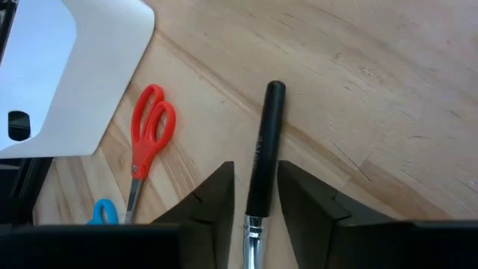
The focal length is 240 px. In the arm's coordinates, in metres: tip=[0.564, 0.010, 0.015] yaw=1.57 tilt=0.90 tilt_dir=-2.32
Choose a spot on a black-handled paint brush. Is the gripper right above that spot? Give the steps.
Black-handled paint brush: at (263, 154)
Going straight down, the gripper lands at: (273, 174)
Error right in the image ≈ -0.004 m
Error up in the image ≈ 0.010 m
Image right, in the arm's axes = (cos(yaw), sin(yaw)) = (cos(1.57), sin(1.57)) = (0.001, 1.000)
Image up, in the arm's axes = (-sin(yaw), cos(yaw)) = (-1.000, 0.001)
Move = error right × image right + error up × image up = -0.004 × (0.001, 1.000) + 0.010 × (-1.000, 0.001) = (-0.010, -0.004) m
Goal = tip + move = (0.564, 0.010) + (-0.010, -0.004) = (0.554, 0.006) m
Distance to move = √((-0.010)² + (-0.004)²) = 0.011 m
Lined up (within 0.02 m)? 0.011 < 0.02, so yes
